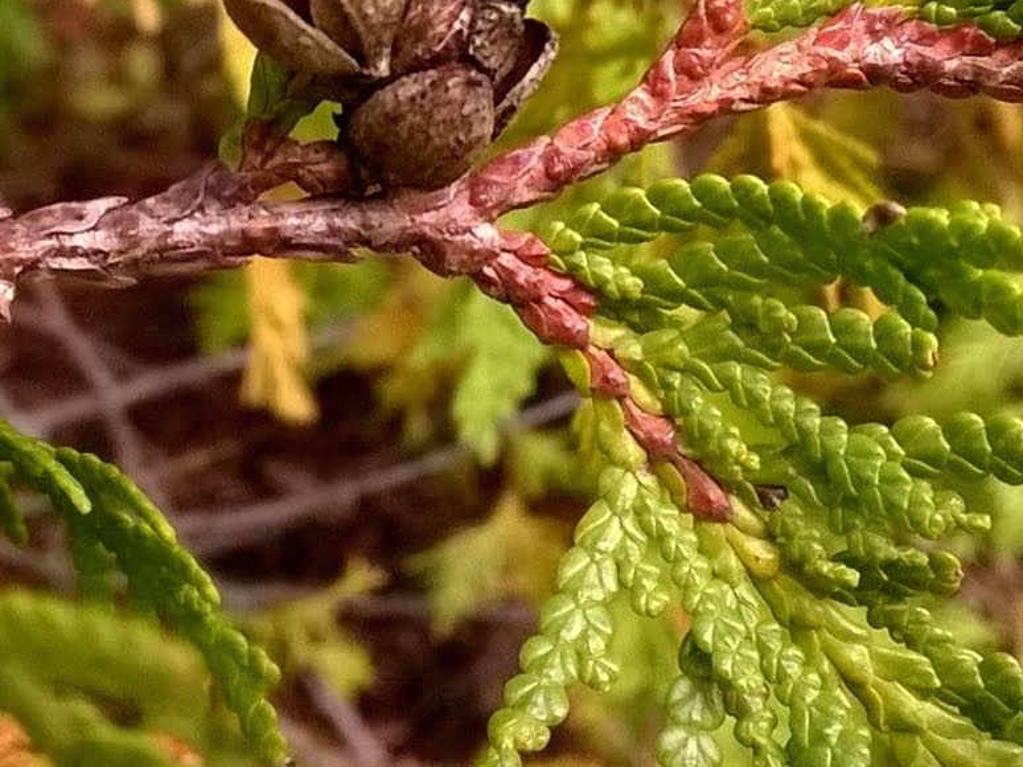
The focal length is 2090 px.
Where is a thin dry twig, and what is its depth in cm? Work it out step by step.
Position in the image: (348, 488)
Opposite edges: (190, 544), (579, 403)
Size in pixels = √((579 - 190)² + (544 - 403)²) = 414 px
Physical size ≈ 2.4 cm
Distance = focal length · physical size / size in pixels = 2090 · 2.4 / 414 = 12.1 cm
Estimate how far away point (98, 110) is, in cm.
14.0
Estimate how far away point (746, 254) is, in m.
0.06
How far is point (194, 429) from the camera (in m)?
0.13
